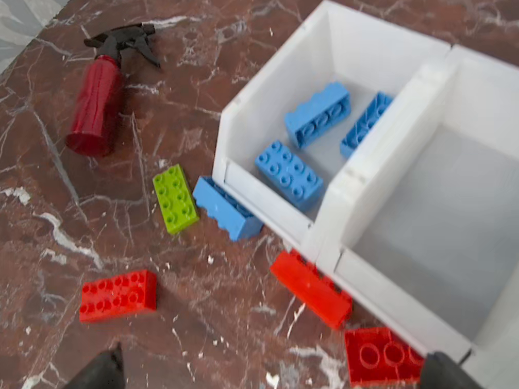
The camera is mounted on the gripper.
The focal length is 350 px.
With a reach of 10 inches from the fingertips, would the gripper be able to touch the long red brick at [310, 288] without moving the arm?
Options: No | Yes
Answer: Yes
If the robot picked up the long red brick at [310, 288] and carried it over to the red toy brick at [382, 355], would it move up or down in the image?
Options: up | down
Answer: down
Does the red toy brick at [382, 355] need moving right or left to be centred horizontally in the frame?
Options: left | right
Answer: left
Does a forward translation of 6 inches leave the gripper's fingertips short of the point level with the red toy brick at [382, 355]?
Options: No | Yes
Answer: No
